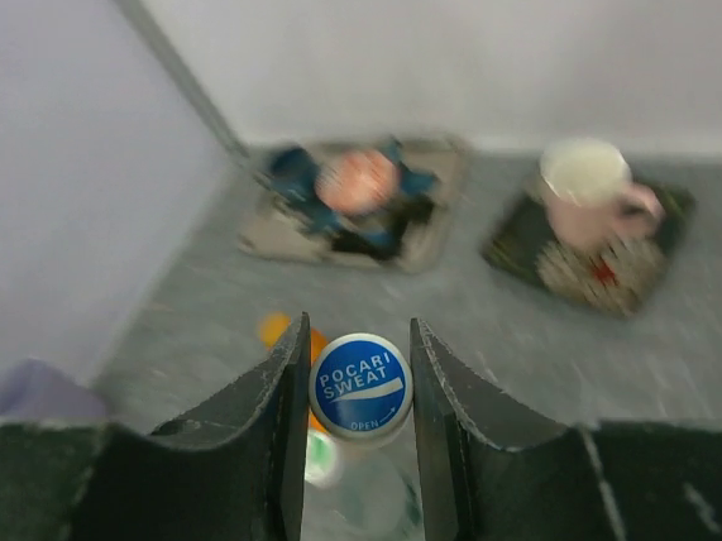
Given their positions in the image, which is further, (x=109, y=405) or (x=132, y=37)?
(x=132, y=37)

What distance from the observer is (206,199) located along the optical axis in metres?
0.963

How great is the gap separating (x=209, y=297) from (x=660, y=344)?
0.630 meters

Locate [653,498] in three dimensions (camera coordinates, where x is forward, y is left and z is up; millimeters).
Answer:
(31, -18, -14)

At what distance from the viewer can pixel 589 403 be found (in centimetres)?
50.3

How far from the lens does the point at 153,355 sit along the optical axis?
30.29 inches

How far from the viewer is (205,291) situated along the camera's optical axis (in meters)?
0.810

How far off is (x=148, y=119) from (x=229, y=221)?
23.7 cm

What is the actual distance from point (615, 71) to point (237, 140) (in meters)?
0.731

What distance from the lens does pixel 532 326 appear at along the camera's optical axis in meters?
0.573

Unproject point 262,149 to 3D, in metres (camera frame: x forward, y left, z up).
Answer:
(1.000, 0.200, 0.245)

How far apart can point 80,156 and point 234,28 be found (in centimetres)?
32.5

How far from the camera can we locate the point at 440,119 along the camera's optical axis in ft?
2.571

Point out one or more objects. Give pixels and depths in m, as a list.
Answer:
- blue cap [362,387]: 0.116 m

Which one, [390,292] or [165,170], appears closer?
[390,292]

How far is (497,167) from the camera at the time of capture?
2.416ft

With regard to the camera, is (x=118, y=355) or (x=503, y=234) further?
(x=118, y=355)

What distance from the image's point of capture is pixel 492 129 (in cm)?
75.6
